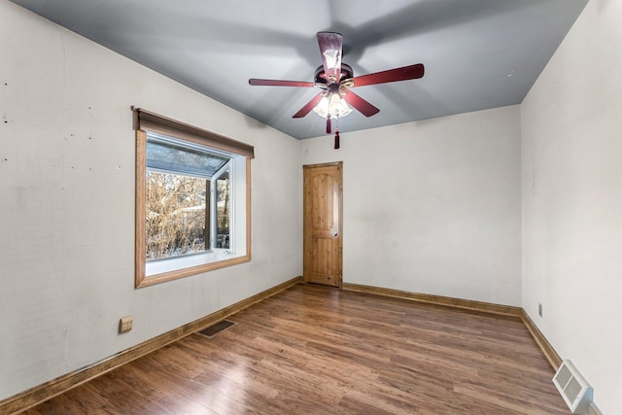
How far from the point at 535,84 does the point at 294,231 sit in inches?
144

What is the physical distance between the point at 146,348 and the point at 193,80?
262 centimetres

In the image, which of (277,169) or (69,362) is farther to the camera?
(277,169)

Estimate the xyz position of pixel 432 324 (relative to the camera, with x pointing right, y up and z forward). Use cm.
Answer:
(142, -135, 292)

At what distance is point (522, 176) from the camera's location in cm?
310

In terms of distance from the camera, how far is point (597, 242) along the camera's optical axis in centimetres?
160

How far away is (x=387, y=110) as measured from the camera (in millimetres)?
3326

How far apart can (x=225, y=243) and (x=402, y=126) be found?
3168mm

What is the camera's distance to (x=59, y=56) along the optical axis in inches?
72.2

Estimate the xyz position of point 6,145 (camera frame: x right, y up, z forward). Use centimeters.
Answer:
(-195, 40, 161)

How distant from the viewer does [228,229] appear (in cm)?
359

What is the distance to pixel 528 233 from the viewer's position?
9.55 feet

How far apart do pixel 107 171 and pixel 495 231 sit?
14.1ft

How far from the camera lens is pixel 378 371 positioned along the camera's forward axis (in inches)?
80.5

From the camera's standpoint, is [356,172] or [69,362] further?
[356,172]

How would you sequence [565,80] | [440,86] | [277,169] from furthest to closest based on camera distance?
[277,169]
[440,86]
[565,80]

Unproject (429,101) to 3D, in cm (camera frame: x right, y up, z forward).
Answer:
(144, 129, 306)

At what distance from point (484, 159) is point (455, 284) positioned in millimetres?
1724

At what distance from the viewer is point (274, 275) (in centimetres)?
400

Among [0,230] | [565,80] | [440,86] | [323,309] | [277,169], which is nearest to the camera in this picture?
[0,230]

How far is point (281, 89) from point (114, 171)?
176cm

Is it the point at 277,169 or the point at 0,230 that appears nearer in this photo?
the point at 0,230

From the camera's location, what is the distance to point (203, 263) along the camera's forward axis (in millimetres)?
2943
